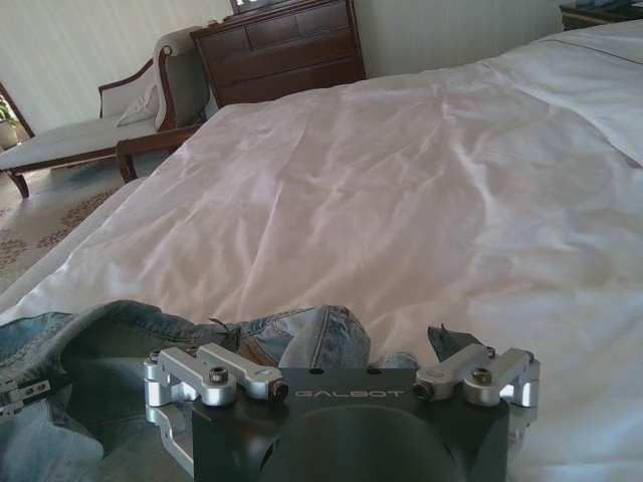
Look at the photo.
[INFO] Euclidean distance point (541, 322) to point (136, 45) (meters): 3.79
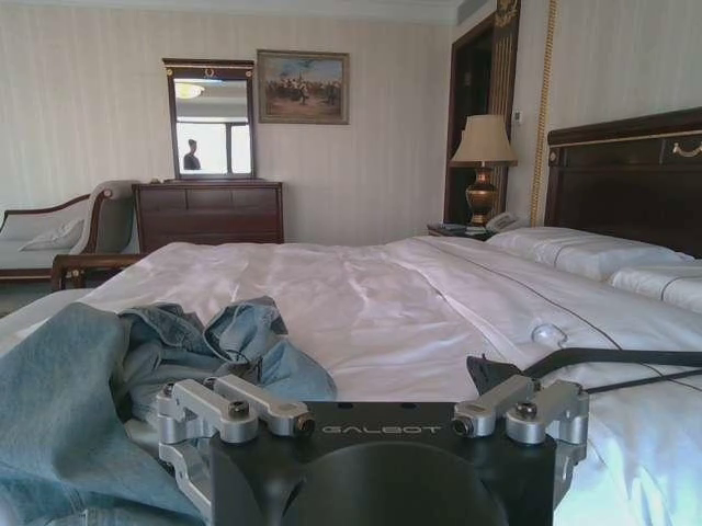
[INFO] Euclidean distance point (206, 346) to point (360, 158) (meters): 3.51
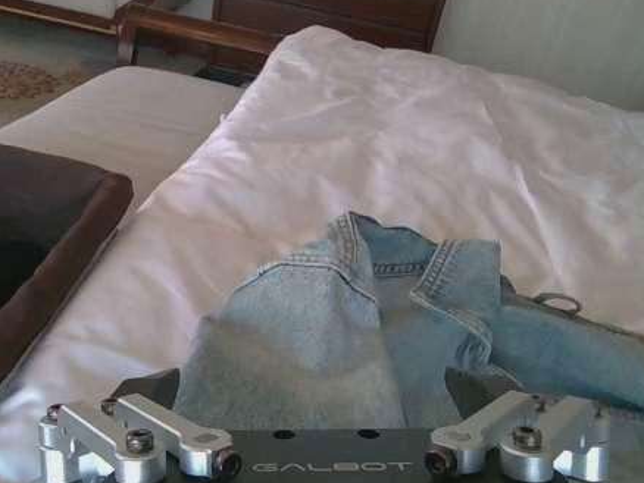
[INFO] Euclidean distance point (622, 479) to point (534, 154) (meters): 0.73
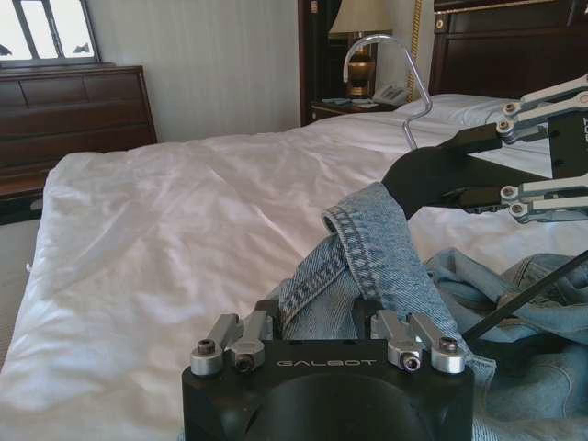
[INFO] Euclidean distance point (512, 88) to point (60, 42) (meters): 3.05
